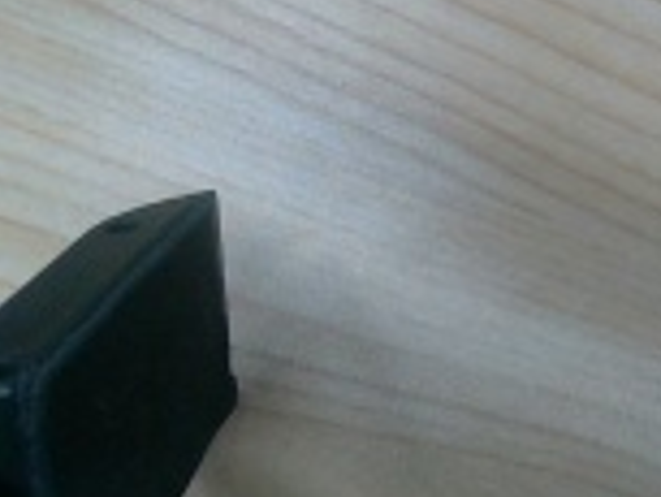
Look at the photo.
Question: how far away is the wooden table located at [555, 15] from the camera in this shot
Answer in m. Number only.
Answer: 0.125

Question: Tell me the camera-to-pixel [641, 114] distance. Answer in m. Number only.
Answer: 0.116

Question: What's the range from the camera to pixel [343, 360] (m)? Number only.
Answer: 0.109

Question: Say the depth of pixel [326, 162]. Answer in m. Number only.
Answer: 0.121

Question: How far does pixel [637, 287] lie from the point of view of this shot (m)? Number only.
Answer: 0.106

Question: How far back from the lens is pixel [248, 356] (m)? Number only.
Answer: 0.111

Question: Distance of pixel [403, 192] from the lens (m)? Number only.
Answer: 0.117

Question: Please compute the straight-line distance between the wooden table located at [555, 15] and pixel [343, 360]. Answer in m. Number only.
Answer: 0.056

